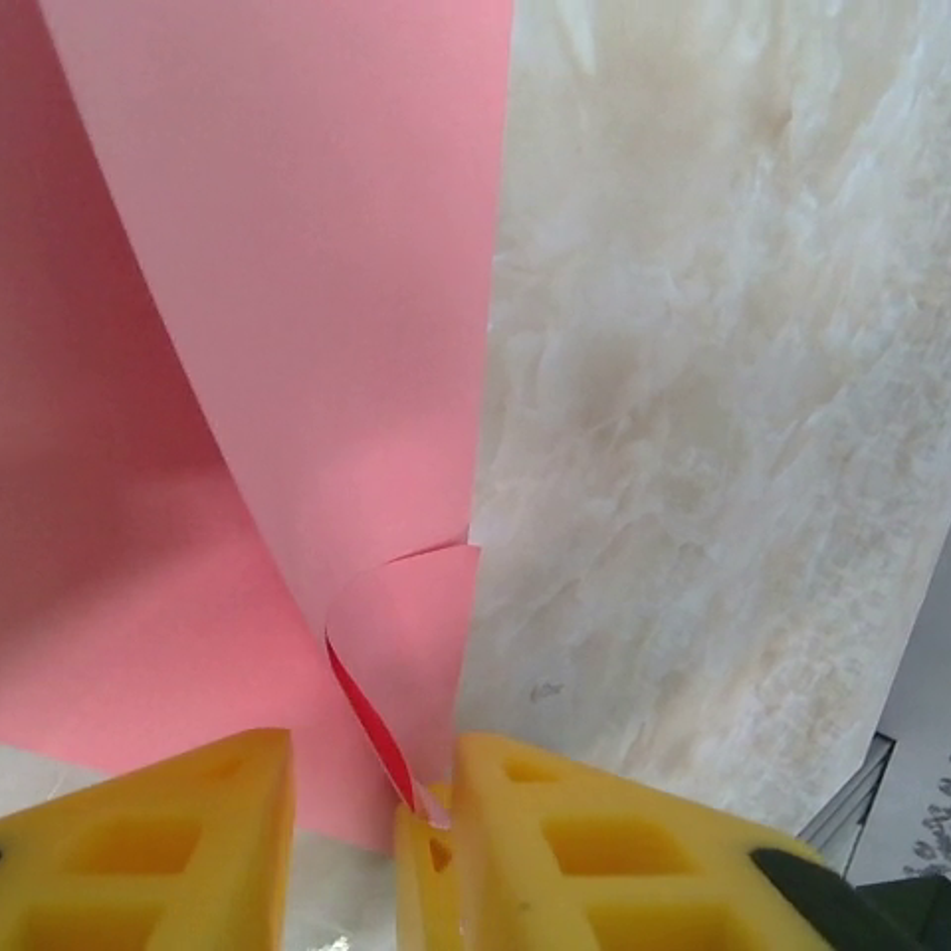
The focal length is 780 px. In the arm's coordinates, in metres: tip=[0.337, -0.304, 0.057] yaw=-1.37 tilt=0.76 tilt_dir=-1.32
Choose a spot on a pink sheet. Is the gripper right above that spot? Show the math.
Pink sheet: at (294, 169)
Going straight down, the gripper lands at: (197, 627)
Offset right in the picture ≈ 0.020 m
Offset up in the picture ≈ 0.065 m
Picture right, in the arm's axes = (cos(yaw), sin(yaw)) = (cos(-1.37), sin(-1.37)) = (0.199, -0.980)
Picture up, in the arm's axes = (-sin(yaw), cos(yaw)) = (0.980, 0.199)
Move = offset right × picture right + offset up × picture up = 0.020 × (0.199, -0.980) + 0.065 × (0.980, 0.199) = (0.068, -0.007) m
Target = tip + move = (0.337, -0.304) + (0.068, -0.007) = (0.405, -0.311) m
Length of the move = √(0.068² + (-0.007)²) = 0.068 m
Lined up (within 0.02 m)? 0.068 ≥ 0.02, so no
